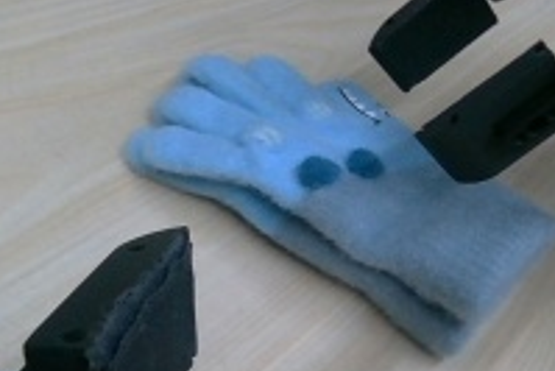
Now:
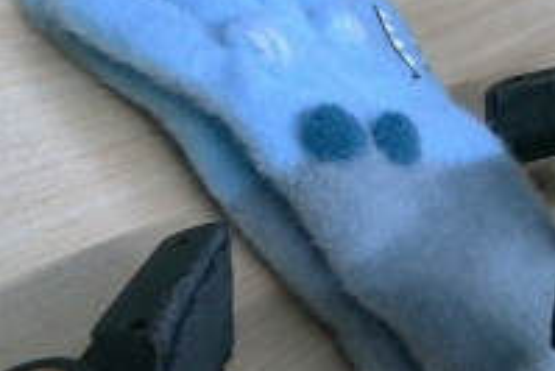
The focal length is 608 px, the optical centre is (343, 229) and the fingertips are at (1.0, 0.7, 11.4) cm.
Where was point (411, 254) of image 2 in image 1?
[393, 225]
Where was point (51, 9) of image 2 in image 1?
[146, 161]
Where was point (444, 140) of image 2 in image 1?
[403, 154]
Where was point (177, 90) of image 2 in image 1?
[223, 179]
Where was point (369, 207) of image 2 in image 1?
[354, 207]
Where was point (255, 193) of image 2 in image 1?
[287, 222]
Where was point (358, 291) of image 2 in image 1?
[361, 258]
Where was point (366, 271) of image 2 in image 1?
[361, 243]
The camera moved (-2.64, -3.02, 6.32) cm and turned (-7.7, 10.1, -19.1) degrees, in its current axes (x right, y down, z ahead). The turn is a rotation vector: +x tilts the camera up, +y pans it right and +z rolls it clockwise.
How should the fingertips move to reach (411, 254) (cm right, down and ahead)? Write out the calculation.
Same point in image 1: (393, 225)
Lens distortion: small
With the camera's turn undone = (393, 225) rotated by (7.7, -10.1, 19.1) degrees = (300, 143)
Shift in x = 300 - 411 = -111 px
Pixels from centre = 300 - 343 = -43 px
Depth = (focal length * move right - pixels from centre * move ahead) / shift = (608 * (-2.64) - (-43) * 6.32) / (-111) = (-1605.12 - (-271.76)) / (-111) = -1333.36 / (-111) = 12.0 cm
Right of the camera = (x - centre x) * depth / focal length = (411 - 343) * 12.0 / 608 = 1.3 cm
Down from the camera = (y - centre y) * depth / focal length = (254 - 229) * 12.0 / 608 = 0.5 cm
From the fingertips = (right, down, depth) - fingertips = (1.3, 0.5, 12.0) - (1.0, 0.7, 11.4) = (0.3, -0.2, 0.6) cm
Would the fingertips close on that exact spot? maybe
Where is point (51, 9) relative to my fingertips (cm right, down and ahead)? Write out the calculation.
Same point in image 1: (146, 161)
Lens distortion: small
With the camera's turn undone = (146, 161) rotated by (7.7, -10.1, 19.1) degrees = (64, -18)
Shift in y = -18 - 9 = -27 px
Pixels from centre = -18 - 229 = -247 px
Depth = (focal length * move down - pixels from centre * move ahead) / shift = (608 * (-3.02) - (-247) * 6.32) / (-27) = (-1836.16 - (-1561.04)) / (-27) = -275.12 / (-27) = 10.2 cm
Right of the camera = (x - centre x) * depth / focal length = (51 - 343) * 10.2 / 608 = -4.9 cm
Down from the camera = (y - centre y) * depth / focal length = (9 - 229) * 10.2 / 608 = -3.7 cm
From the fingertips = (right, down, depth) - fingertips = (-4.9, -3.7, 10.2) - (1.0, 0.7, 11.4) = (-5.9, -4.4, -1.2) cm
Would the fingertips close on that exact spot? no
